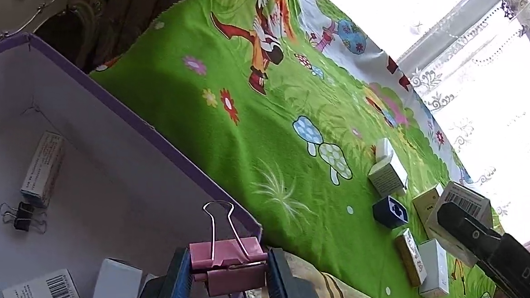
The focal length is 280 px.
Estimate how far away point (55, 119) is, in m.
0.270
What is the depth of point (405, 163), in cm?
46.5
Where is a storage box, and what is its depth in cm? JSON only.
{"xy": [462, 198], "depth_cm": 14.1}
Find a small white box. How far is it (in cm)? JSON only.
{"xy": [435, 287], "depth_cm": 28.4}
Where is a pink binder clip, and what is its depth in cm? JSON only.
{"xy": [230, 266], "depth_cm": 11.2}
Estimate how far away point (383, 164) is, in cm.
33.5
